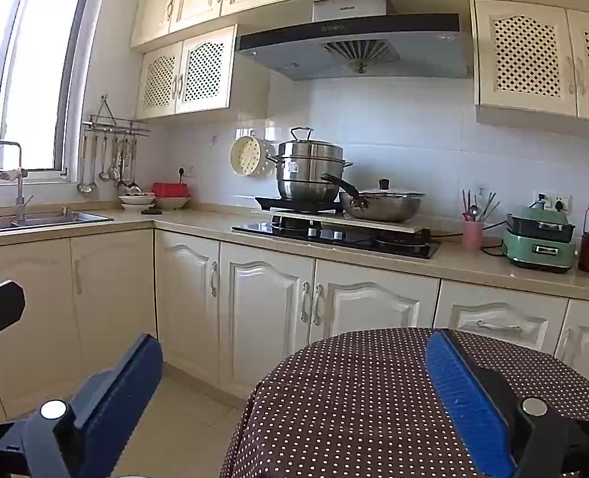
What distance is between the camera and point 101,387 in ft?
0.274

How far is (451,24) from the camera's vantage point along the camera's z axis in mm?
916

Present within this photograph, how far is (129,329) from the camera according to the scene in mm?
1479

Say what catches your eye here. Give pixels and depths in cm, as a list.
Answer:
- brown polka-dot cloth [385,436]: 37.3 cm

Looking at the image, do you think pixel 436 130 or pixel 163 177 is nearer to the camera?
pixel 436 130

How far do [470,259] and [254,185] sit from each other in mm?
1271

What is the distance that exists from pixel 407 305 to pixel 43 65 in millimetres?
2312

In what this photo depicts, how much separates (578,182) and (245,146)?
171.9 centimetres

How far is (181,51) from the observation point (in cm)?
179.5

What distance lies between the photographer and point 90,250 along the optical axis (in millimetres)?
1271

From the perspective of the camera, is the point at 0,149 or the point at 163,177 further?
the point at 163,177

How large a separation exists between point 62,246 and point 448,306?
1351 mm

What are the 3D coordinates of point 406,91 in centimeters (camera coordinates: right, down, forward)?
(52.4, -69.1, 152.0)

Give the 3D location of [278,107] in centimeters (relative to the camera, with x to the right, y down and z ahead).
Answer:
(-8.7, -72.6, 188.2)

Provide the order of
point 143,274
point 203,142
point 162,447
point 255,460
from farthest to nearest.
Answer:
point 203,142 → point 143,274 → point 162,447 → point 255,460

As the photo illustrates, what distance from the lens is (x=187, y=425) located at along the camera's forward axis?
4.318 ft

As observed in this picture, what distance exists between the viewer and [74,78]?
1736 mm

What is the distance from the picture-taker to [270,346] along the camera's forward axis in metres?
1.302
